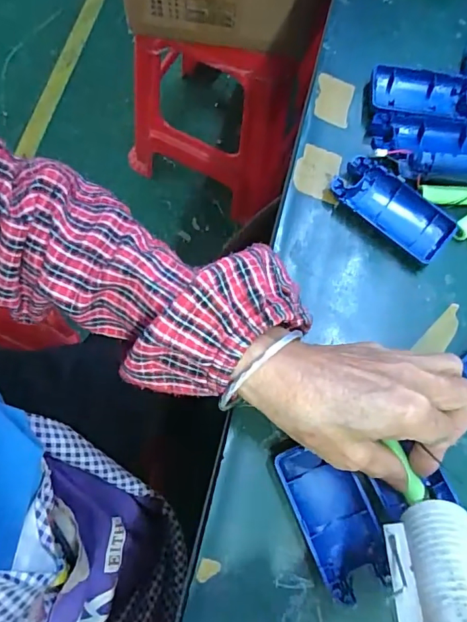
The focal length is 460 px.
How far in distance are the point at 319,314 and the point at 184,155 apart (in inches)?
30.48

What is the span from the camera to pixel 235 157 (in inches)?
37.90

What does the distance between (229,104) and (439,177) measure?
3.119ft

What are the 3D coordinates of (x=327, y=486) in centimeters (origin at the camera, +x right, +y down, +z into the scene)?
(6.2, 11.6, 30.7)

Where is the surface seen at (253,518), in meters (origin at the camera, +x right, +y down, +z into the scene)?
(0.013, 0.133, 0.297)

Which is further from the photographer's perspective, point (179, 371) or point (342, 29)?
point (342, 29)

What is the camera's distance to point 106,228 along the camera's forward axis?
0.28m

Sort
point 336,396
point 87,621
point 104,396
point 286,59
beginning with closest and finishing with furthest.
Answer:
point 336,396 < point 87,621 < point 104,396 < point 286,59

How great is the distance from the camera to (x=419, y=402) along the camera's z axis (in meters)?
0.24

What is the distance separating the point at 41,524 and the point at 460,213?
404mm

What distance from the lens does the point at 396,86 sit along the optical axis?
0.39 meters

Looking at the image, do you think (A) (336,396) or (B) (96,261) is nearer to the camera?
(A) (336,396)

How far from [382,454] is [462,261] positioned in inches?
6.73

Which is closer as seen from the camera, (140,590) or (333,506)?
(333,506)

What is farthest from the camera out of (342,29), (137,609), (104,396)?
(104,396)

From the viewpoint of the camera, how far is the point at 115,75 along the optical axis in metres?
1.23

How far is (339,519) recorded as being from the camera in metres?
0.30

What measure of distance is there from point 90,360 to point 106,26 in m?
1.05

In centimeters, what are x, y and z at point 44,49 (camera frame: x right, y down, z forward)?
(-53.7, -74.4, 132.5)

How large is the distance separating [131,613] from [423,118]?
1.868ft

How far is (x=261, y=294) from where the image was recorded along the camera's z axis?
0.858 ft

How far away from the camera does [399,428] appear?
0.24 meters

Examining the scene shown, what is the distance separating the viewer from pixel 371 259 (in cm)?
35.1
